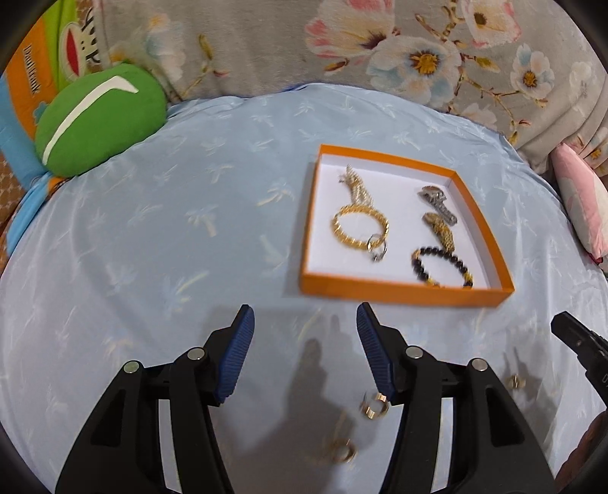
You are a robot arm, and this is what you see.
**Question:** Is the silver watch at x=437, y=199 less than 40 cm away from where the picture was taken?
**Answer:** yep

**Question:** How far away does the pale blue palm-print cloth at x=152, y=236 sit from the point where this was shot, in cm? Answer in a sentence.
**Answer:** From the viewpoint of this photo, the pale blue palm-print cloth at x=152, y=236 is 21.3 cm away.

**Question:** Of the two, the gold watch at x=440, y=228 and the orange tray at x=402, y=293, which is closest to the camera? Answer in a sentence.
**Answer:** Of the orange tray at x=402, y=293 and the gold watch at x=440, y=228, the one nearer the lens is the orange tray.

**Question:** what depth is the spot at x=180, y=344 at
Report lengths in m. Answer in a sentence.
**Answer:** The spot at x=180, y=344 lies at roughly 0.147 m from the camera.

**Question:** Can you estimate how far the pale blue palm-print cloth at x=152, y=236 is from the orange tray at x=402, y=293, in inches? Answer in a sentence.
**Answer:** The estimated distance from the pale blue palm-print cloth at x=152, y=236 to the orange tray at x=402, y=293 is 9.7 in.

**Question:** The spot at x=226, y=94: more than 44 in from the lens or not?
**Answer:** nope

